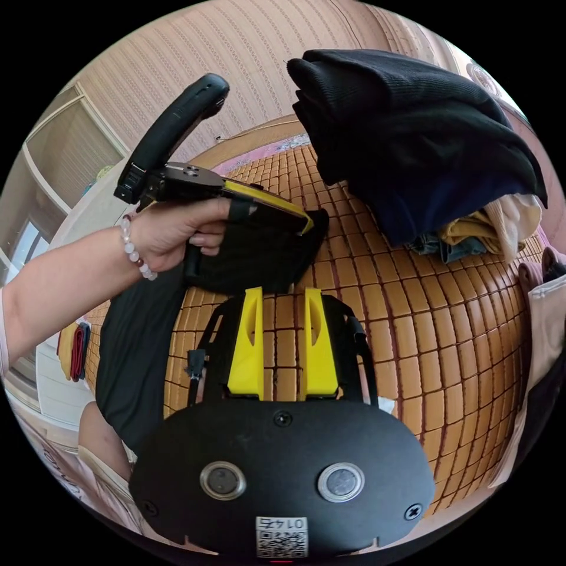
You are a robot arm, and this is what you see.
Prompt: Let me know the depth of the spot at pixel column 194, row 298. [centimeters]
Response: 24.6cm, roughly.

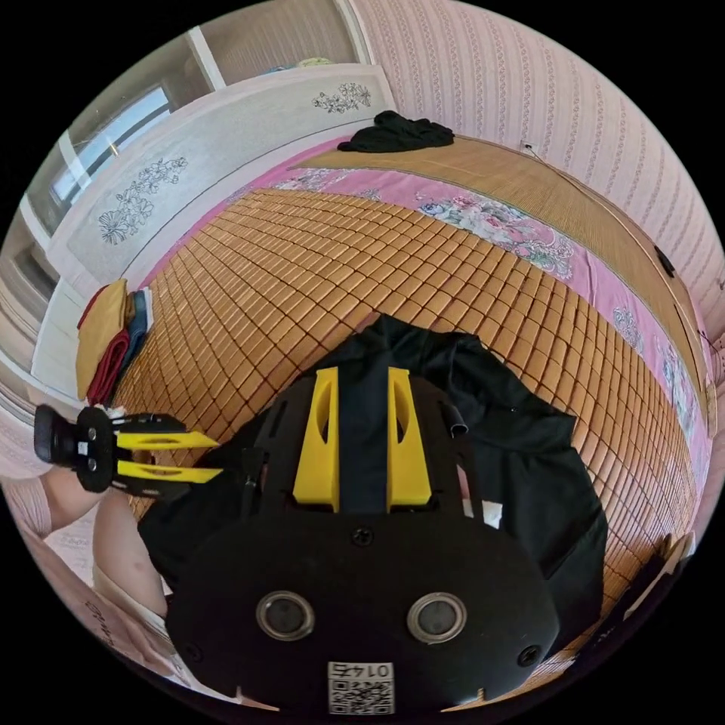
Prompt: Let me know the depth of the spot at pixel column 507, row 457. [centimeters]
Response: 15.1cm, roughly.

